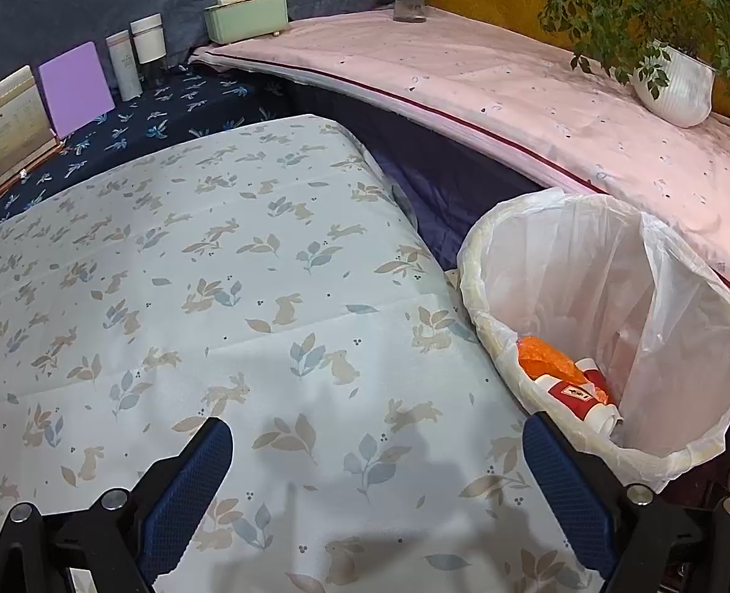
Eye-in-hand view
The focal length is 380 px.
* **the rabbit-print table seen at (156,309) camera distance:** 24.9 cm.
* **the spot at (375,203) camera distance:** 31.9 cm.
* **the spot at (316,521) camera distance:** 16.0 cm.
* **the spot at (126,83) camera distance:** 71.2 cm.
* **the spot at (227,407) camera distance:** 20.0 cm.
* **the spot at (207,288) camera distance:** 26.1 cm.
